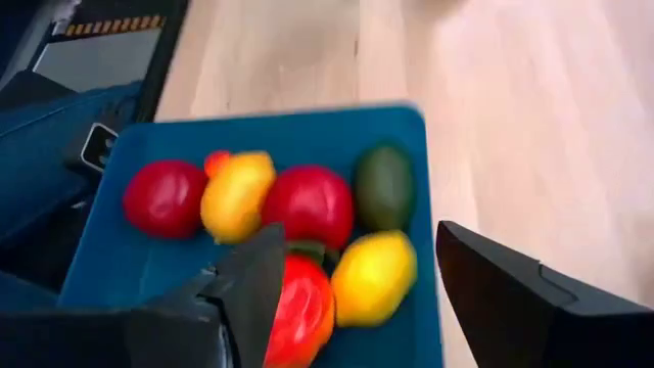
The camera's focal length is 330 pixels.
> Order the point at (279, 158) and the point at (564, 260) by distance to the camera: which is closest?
the point at (564, 260)
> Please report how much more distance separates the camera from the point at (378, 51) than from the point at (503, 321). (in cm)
27 cm
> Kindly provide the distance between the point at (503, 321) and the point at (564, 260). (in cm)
21 cm
